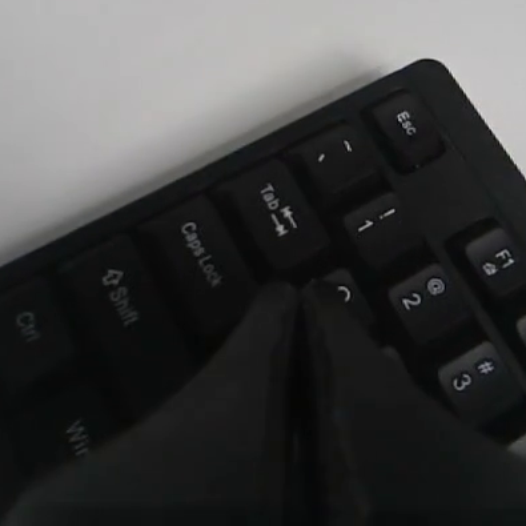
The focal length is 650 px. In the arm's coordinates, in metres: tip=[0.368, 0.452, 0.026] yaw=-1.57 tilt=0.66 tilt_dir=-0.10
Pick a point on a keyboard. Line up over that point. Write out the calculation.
Keyboard: at (386, 196)
Going straight down, the gripper lands at: (280, 368)
Offset right in the picture ≈ 0.022 m
Offset up in the picture ≈ 0.038 m
Picture right, in the arm's axes = (cos(yaw), sin(yaw)) = (cos(-1.57), sin(-1.57)) = (0.001, -1.000)
Picture up, in the arm's axes = (-sin(yaw), cos(yaw)) = (1.000, 0.001)
Move = offset right · picture right + offset up · picture up = 0.022 · (0.001, -1.000) + 0.038 · (1.000, 0.001) = (0.038, -0.022) m
Goal = tip + move = (0.368, 0.452) + (0.038, -0.022) = (0.406, 0.430) m
Distance to move = √(0.038² + (-0.022)²) = 0.044 m
Lined up before moving (within 0.02 m)? 0.044 ≥ 0.02, so no
